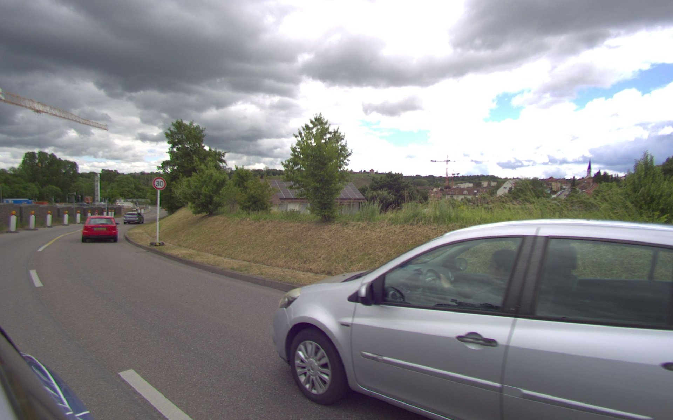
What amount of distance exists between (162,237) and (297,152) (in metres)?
11.2

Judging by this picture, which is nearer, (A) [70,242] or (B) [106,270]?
(B) [106,270]

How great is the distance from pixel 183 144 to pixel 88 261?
40.6 metres

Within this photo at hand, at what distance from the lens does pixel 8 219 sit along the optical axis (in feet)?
91.9

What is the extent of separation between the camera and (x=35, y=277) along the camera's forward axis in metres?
8.39

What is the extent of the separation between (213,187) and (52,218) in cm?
2931

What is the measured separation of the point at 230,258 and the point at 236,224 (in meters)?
4.01

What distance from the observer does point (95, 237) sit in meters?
18.2

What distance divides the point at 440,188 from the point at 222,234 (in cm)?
949

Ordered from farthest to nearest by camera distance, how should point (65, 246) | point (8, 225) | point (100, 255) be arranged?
point (8, 225) → point (65, 246) → point (100, 255)

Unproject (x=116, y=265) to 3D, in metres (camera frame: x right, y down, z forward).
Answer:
(-6.50, 1.66, 10.59)

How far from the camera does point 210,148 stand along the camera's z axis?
5215cm

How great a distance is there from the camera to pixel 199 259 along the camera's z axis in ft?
35.1

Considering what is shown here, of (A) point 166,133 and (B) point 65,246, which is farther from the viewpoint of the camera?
(A) point 166,133

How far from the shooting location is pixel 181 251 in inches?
511

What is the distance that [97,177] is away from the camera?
71445 mm

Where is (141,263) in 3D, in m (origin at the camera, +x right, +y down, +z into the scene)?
(-5.95, 1.67, 10.97)

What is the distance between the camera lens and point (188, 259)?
11.0 metres

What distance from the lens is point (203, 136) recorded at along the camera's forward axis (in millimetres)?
50923

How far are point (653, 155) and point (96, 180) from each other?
86.1 m

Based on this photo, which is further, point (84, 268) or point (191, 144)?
point (191, 144)

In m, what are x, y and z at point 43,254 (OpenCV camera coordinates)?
(-10.75, 1.65, 13.06)

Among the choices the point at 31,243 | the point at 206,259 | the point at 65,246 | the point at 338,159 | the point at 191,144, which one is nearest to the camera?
the point at 206,259
